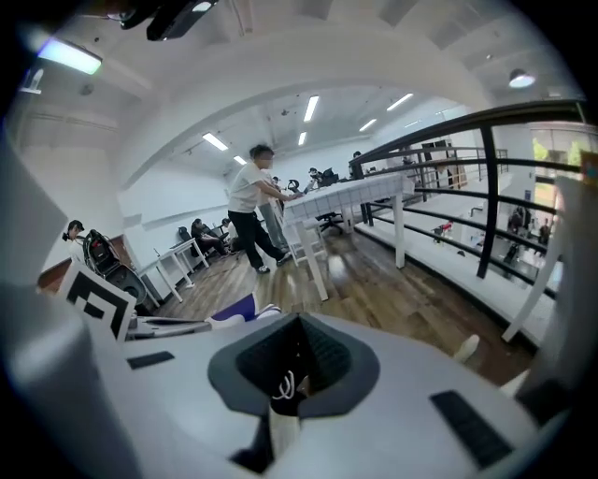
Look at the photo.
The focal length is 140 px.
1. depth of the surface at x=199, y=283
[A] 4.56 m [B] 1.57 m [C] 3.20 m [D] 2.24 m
[D]
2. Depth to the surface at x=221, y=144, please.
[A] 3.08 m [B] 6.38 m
[A]
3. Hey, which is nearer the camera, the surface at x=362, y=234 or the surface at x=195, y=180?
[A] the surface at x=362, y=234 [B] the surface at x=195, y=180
[A]
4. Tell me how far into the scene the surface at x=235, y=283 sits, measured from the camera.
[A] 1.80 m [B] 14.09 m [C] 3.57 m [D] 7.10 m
[A]
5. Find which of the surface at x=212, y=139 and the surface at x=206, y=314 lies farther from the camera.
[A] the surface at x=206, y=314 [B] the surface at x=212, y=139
[B]
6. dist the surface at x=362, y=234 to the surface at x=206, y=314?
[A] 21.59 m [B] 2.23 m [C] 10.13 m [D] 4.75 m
[B]
